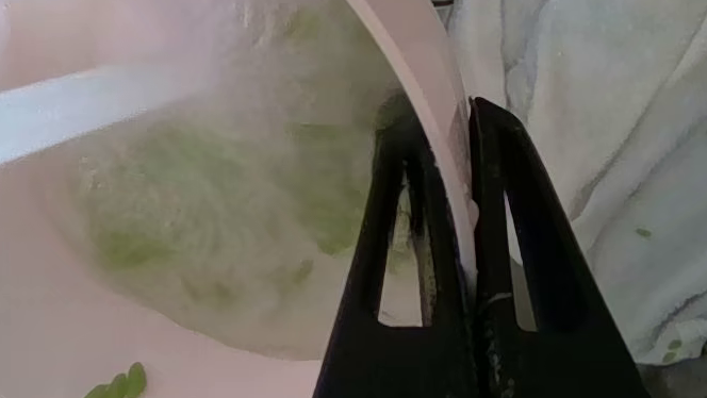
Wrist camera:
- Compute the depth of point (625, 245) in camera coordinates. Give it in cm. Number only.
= 36.7
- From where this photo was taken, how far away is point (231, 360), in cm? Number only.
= 21.1
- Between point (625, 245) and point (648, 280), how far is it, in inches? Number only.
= 0.9
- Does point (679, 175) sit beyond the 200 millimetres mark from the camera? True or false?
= true
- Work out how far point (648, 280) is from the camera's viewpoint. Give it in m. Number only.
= 0.366
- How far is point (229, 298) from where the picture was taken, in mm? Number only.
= 211
